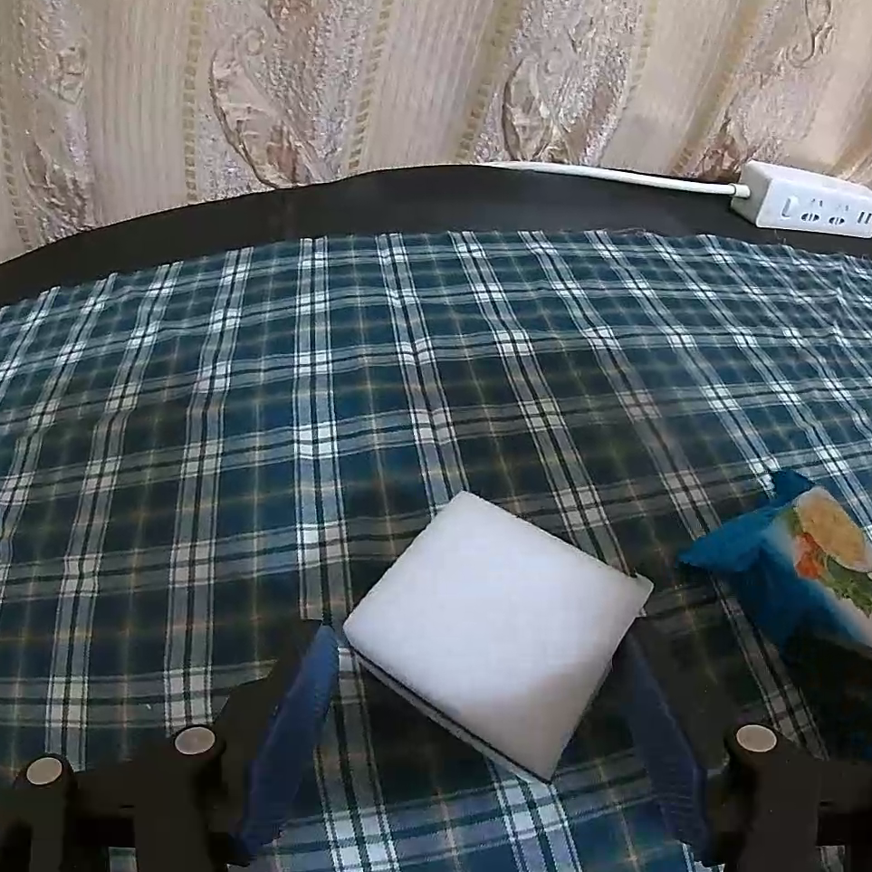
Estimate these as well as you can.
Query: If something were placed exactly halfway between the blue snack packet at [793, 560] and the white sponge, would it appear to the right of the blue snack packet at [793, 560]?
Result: no
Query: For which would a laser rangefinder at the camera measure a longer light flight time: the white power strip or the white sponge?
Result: the white power strip
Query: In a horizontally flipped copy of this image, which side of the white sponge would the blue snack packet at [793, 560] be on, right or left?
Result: left
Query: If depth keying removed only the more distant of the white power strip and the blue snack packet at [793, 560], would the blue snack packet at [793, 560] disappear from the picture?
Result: no
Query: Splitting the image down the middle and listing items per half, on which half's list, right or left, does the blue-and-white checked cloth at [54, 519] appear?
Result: left
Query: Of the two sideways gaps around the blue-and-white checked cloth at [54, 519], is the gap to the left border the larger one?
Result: no
